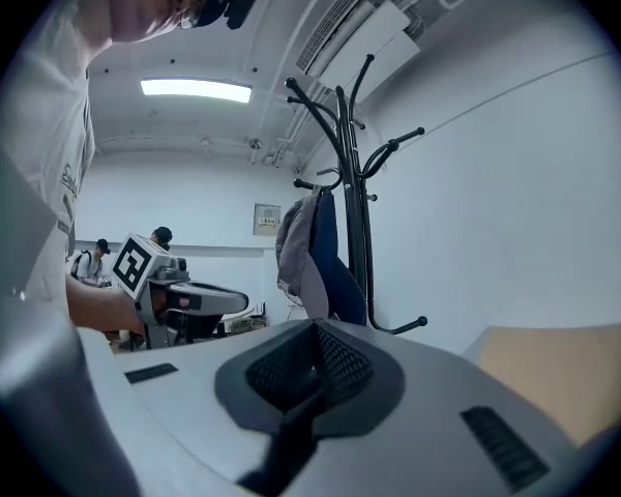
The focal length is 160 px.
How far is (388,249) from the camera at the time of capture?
129.3 centimetres

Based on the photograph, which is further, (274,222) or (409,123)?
(274,222)

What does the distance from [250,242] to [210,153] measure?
176.0 cm

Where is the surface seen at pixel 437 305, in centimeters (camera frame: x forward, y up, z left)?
(87.1, -40.9, -88.1)

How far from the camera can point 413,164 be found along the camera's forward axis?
1044mm

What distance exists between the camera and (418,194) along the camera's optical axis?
1.030m

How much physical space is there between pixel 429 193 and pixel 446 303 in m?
0.807

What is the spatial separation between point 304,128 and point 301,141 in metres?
0.308

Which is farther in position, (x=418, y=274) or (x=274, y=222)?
(x=274, y=222)

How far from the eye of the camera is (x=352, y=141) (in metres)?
0.326

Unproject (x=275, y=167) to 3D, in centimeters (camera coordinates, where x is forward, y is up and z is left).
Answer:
(280.1, 157.4, 68.4)

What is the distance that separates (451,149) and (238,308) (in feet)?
4.728

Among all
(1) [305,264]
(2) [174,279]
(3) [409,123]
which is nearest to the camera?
(2) [174,279]

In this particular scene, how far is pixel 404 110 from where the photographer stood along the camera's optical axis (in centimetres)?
101.5

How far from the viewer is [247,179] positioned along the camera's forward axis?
252.9cm

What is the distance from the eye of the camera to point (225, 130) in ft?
6.184

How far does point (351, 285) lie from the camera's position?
0.841 feet

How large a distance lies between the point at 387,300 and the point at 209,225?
255.9 cm

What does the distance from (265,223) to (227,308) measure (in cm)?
256.7

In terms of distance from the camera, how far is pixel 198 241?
6.834 ft

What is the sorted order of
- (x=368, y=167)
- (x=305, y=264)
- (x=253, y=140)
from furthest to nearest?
(x=253, y=140) > (x=368, y=167) > (x=305, y=264)

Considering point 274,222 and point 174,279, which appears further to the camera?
point 274,222

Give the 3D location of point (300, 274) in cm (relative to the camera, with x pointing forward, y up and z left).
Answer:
(27.8, -4.7, 1.8)
